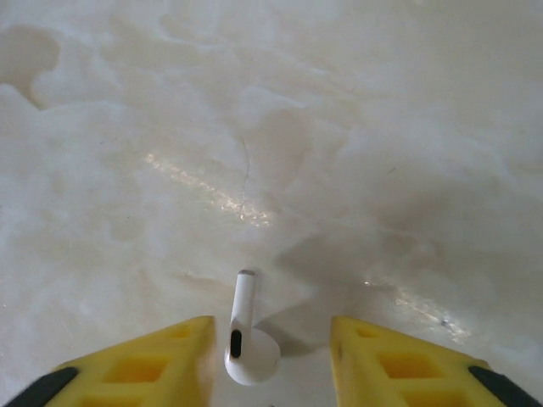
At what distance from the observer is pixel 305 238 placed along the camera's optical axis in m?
0.11

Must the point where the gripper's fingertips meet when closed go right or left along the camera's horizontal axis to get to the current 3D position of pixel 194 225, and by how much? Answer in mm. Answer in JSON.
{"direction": "left", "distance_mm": 26}

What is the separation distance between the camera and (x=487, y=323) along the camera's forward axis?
0.10 metres

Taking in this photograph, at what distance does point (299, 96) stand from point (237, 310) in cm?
7.0

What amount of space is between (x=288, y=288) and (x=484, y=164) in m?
0.07

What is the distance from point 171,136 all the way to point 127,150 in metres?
0.02

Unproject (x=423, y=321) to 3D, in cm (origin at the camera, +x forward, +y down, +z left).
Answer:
(10.0, 3.5, -4.6)

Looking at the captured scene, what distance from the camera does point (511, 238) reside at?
3.88 inches

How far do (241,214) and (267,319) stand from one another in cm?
3.4

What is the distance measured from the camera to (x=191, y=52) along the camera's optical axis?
11.4 cm

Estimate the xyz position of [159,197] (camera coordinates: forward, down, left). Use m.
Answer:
(0.113, -0.003, 0.038)

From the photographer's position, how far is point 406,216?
0.10 metres

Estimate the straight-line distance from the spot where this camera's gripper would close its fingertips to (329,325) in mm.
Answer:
20

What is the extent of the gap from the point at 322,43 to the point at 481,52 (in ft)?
0.16

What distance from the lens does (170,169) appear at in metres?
0.11

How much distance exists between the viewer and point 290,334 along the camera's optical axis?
0.10 metres

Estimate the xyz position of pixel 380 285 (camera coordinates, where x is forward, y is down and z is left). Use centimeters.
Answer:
(10.2, 2.4, -3.3)

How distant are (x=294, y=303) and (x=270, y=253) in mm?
18

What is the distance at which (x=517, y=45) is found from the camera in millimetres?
102

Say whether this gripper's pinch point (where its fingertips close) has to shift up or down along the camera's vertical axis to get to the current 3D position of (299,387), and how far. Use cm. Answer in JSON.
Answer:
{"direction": "down", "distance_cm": 2.1}

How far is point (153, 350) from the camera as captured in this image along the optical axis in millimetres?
71

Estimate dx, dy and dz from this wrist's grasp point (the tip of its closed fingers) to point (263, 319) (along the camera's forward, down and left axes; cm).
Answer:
(1.3, 0.0, 0.3)
